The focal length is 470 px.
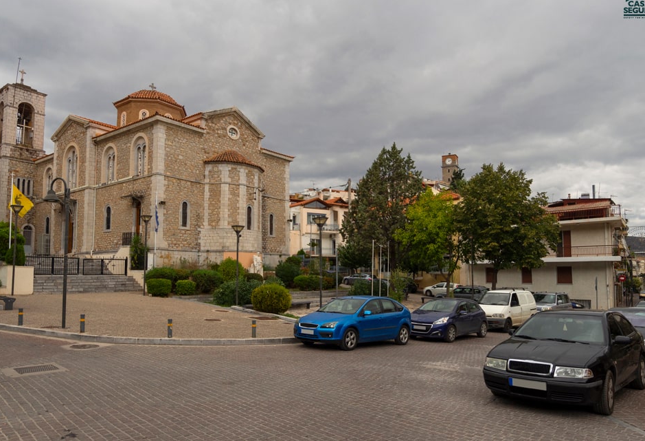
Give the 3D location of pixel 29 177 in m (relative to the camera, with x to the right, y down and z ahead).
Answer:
(-26.13, -3.80, 41.73)

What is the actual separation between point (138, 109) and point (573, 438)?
37207 mm

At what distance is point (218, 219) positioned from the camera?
3271cm

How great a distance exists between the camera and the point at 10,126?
4048 cm

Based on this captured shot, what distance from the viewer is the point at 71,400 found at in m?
6.79

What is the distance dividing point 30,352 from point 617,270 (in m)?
45.7

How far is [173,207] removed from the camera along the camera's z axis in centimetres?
3129

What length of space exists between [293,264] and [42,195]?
24253mm

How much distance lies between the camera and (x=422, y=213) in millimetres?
32064

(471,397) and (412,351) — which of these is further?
(412,351)

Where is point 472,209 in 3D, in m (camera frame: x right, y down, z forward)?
(9.44, -0.70, 29.76)

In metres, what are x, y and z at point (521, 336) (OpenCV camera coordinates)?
(3.35, 1.96, 7.98)

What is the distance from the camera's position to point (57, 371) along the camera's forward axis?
8.67 metres

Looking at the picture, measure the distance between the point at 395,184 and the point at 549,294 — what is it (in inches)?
637

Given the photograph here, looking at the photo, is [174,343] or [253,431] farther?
[174,343]

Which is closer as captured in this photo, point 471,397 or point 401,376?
point 471,397

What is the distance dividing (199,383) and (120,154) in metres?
29.0

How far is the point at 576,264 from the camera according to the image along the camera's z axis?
3542 centimetres

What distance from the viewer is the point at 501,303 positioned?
62.1 feet

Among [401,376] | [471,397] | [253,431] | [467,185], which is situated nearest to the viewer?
[253,431]

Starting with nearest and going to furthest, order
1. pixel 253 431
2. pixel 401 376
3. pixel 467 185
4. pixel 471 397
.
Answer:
pixel 253 431 < pixel 471 397 < pixel 401 376 < pixel 467 185

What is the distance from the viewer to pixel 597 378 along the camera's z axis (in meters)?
6.55

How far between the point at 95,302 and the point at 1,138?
1154 inches
